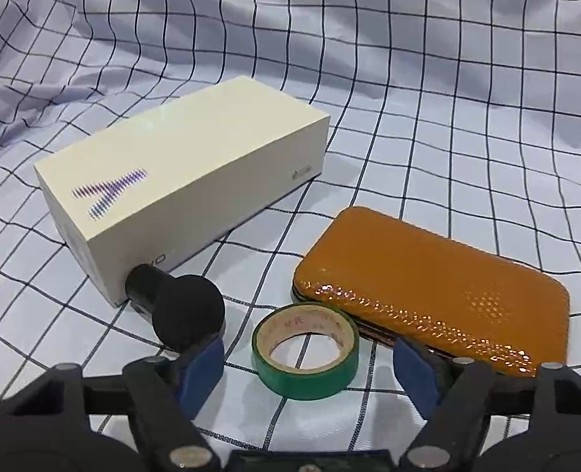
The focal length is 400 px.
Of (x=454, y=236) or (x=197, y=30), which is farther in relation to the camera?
(x=197, y=30)

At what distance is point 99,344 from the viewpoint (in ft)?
0.646

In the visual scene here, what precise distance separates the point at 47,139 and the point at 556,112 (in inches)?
19.29

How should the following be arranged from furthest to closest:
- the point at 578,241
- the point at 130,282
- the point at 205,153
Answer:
the point at 578,241 > the point at 205,153 > the point at 130,282

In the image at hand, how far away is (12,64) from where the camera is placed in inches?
13.95

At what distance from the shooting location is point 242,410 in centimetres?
16.6

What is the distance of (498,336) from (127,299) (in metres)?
0.201

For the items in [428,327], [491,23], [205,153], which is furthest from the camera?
[491,23]

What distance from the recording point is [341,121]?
0.366 metres

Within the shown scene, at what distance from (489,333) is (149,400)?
16.5cm

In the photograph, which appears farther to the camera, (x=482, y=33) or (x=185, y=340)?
(x=482, y=33)

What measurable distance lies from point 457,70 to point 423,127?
0.073 metres

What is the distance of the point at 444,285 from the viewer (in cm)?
20.2

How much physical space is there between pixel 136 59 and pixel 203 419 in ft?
1.328

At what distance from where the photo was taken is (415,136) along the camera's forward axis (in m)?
0.347

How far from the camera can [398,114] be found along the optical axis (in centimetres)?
37.5

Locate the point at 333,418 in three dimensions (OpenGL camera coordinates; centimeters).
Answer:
(1.8, -7.9, -16.2)

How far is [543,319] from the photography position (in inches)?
7.22

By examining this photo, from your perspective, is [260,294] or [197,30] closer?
[260,294]

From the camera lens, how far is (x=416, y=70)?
0.373 metres

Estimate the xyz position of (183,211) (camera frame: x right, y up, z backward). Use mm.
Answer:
(-59, 14, -219)

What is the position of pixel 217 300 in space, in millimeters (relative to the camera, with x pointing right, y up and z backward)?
(-35, -31, -192)

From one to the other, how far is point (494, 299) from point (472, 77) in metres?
0.256
